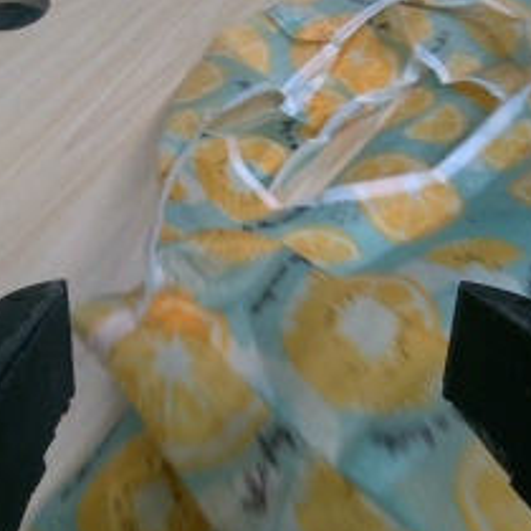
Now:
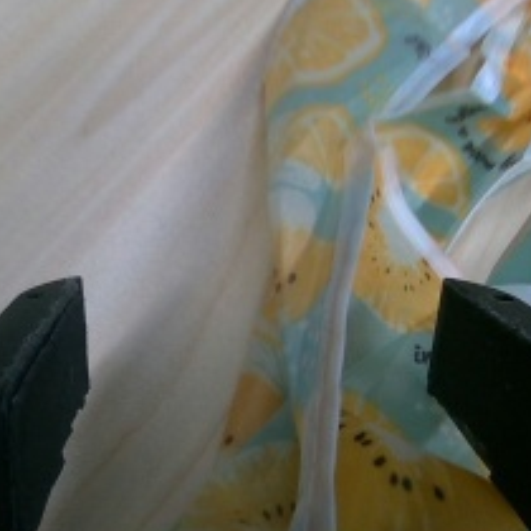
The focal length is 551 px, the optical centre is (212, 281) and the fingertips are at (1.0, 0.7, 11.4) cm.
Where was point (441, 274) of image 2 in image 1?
[265, 200]
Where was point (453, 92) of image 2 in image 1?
[268, 109]
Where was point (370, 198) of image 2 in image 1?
[221, 160]
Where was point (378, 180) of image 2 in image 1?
[225, 152]
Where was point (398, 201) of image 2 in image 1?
[240, 164]
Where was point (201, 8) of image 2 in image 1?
[133, 83]
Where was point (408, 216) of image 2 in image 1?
[246, 172]
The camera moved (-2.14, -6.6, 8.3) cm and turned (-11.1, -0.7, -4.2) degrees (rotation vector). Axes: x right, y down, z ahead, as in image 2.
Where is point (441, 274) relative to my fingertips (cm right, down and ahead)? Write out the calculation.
Same point in image 1: (265, 200)
Lens distortion: small
Corrected for the turn = (265, 200) rotated by (11.1, 0.7, 4.2) degrees = (285, 91)
Disparity in y = 91 − 274 = -183 px
Pixels from centre = 91 − 281 = -190 px
Depth = (focal length × move down − pixels from centre × move ahead) ÷ disparity = (551 × (-6.6) − (-190) × 8.3) ÷ (-183) = (-3636.6 − (-1577)) ÷ (-183) = -2059.6 ÷ (-183) = 11.3 cm
Right of the camera = (x − centre x) × depth ÷ focal length = (441 − 212) × 11.3 ÷ 551 = 4.7 cm
Down from the camera = (y − centre y) × depth ÷ focal length = (274 − 281) × 11.3 ÷ 551 = -0.1 cm
Offset = (right, down, depth) − fingertips = (4.7, -0.1, 11.3) − (1.0, 0.7, 11.4) = (3.7, -0.8, -0.1) cm
Would the fingertips close on that exact spot? maybe
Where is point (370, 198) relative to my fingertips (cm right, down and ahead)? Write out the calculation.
Same point in image 1: (221, 160)
Lens distortion: small
Corrected for the turn = (221, 160) rotated by (11.1, 0.7, 4.2) degrees = (242, 43)
Disparity in y = 43 − 198 = -155 px
Pixels from centre = 43 − 281 = -238 px
Depth = (focal length × move down − pixels from centre × move ahead) ÷ disparity = (551 × (-6.6) − (-238) × 8.3) ÷ (-155) = (-3636.6 − (-1975.4)) ÷ (-155) = -1661.2 ÷ (-155) = 10.7 cm
Right of the camera = (x − centre x) × depth ÷ focal length = (370 − 212) × 10.7 ÷ 551 = 3.1 cm
Down from the camera = (y − centre y) × depth ÷ focal length = (198 − 281) × 10.7 ÷ 551 = -1.6 cm
Offset = (right, down, depth) − fingertips = (3.1, -1.6, 10.7) − (1.0, 0.7, 11.4) = (2.1, -2.3, -0.7) cm
Would the fingertips close on that exact spot? no
